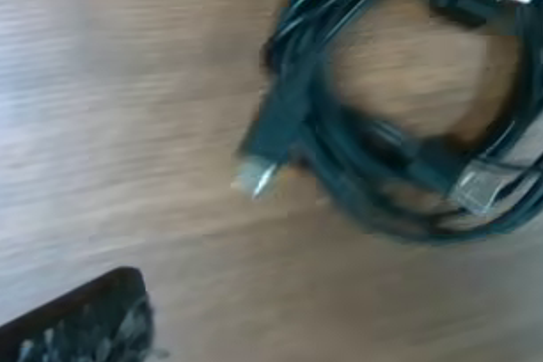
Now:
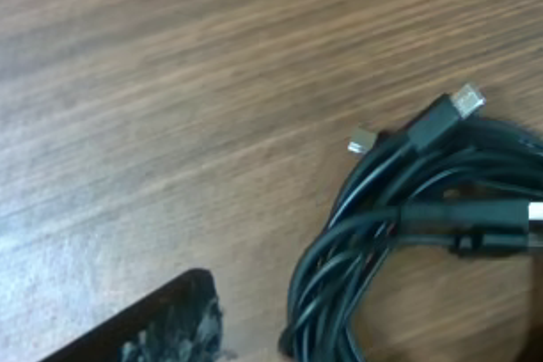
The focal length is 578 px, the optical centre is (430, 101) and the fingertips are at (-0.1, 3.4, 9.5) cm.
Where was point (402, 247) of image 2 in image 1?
out of view
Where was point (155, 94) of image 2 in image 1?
out of view
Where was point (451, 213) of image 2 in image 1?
out of view
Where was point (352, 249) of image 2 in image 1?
out of view
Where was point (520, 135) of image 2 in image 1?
out of view
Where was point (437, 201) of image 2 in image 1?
out of view
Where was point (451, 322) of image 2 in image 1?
[411, 78]
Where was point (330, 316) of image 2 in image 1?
[316, 34]
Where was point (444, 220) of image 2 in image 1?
out of view
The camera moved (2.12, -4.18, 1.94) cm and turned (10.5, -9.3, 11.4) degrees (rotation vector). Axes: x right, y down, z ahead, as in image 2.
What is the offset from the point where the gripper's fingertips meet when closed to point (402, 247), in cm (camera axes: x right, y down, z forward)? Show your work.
Match in image 1: out of view, so can't triangulate
Depth by eye ≈ 18.1 cm
Right of the camera = (x − centre x) × depth / focal length = (402 − 430) × 18.1 / 578 = -0.9 cm
Down from the camera = (y − centre y) × depth / focal length = (247 − 101) × 18.1 / 578 = 4.6 cm
From the fingertips = (right, down, depth) − fingertips = (-0.9, 4.6, 18.1) − (-0.1, 3.4, 9.5) = (-0.8, 1.2, 8.6) cm
Would the fingertips close on that exact spot? no
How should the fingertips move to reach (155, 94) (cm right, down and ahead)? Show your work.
Match in image 1: out of view, so can't triangulate
Depth by eye ≈ 17.6 cm
Right of the camera = (x − centre x) × depth / focal length = (155 − 430) × 17.6 / 578 = -8.4 cm
Down from the camera = (y − centre y) × depth / focal length = (94 − 101) × 17.6 / 578 = -0.2 cm
From the fingertips = (right, down, depth) − fingertips = (-8.4, -0.2, 17.6) − (-0.1, 3.4, 9.5) = (-8.3, -3.6, 8.1) cm
Would the fingertips close on that exact spot? no
